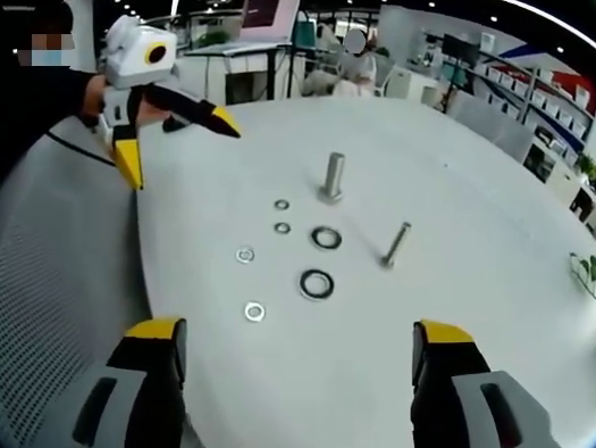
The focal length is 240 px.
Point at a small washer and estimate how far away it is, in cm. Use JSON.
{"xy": [322, 232], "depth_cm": 27.5}
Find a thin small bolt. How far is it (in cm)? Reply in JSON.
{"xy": [388, 260], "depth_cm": 23.9}
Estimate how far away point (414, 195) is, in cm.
35.0
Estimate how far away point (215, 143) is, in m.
0.430
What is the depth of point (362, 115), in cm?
63.3
